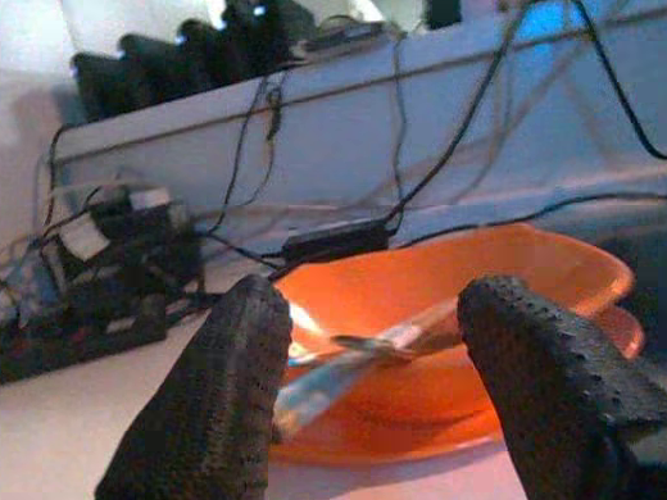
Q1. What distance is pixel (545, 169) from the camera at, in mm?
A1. Roughly 616 mm.

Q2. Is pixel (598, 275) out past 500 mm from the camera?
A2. no

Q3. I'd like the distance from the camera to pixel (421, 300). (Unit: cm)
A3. I'd say 34.2 cm.

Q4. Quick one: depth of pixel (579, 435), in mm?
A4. It's about 64 mm away.

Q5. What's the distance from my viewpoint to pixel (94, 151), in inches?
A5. I'd estimate 30.2 in.

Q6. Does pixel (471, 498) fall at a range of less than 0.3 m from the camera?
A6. yes

